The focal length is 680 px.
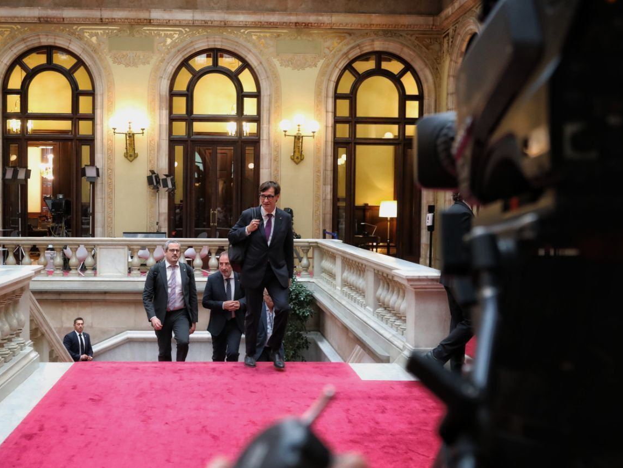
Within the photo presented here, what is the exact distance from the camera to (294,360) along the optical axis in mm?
10419

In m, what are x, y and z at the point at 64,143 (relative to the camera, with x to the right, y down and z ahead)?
(-5.81, -2.13, 15.91)

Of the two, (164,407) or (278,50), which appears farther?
(278,50)

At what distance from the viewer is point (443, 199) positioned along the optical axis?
15718 mm

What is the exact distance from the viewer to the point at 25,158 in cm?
1580

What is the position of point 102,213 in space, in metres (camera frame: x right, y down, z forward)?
(-4.84, -0.48, 15.68)

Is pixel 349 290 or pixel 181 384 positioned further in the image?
pixel 349 290

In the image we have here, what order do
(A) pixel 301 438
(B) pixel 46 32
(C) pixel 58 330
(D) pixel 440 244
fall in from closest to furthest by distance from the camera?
(A) pixel 301 438
(D) pixel 440 244
(C) pixel 58 330
(B) pixel 46 32

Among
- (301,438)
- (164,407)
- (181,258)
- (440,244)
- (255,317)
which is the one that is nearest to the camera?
(301,438)

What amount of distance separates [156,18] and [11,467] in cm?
1367

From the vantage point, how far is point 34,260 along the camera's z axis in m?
15.4

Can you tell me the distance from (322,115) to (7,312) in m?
11.4

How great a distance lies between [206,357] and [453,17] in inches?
364

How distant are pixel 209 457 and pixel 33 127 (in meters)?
13.9

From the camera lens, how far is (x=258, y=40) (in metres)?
16.0

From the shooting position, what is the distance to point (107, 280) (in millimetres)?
11870

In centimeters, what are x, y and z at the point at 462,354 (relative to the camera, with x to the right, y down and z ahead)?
(125, 99, 565)

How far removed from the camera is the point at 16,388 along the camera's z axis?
524cm

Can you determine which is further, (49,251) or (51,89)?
(51,89)

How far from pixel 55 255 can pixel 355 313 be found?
6732 millimetres

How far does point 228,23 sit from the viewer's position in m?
15.8

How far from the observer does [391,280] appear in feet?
22.6

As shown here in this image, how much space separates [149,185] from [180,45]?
334cm
